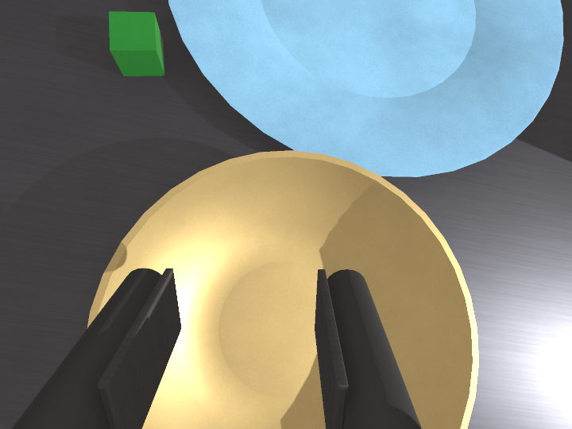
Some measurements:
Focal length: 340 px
What's the 3D distance the cube seen at (x=137, y=43) to the bowl seen at (x=265, y=289)?
(A) 9.2 cm
(B) 14.1 cm
B
How far is the cube seen at (x=137, y=43) from where the picture was taken?
(A) 7.9 cm
(B) 17.1 cm
B
Report the point-to-point distance between the surface at (x=56, y=31) and the surface at (x=14, y=28).
(A) 13.8 cm
(B) 3.9 cm
(C) 7.4 cm
(D) 2.1 cm
D
is the surface at (x=245, y=54) behind the surface at (x=441, y=270) depth-wise
(A) No
(B) Yes
B
For this photo, is the surface at (x=460, y=275) or the surface at (x=56, y=31) closer to the camera?
(A) the surface at (x=56, y=31)
(B) the surface at (x=460, y=275)
B
How distant is the surface at (x=25, y=244) from the surface at (x=460, y=275)?
(A) 34.0 cm
(B) 20.7 cm
(C) 12.7 cm
(D) 55.7 cm
B
I want to know how far the bowl seen at (x=265, y=289) is from the camera.
(A) 17.6 cm
(B) 8.7 cm
A
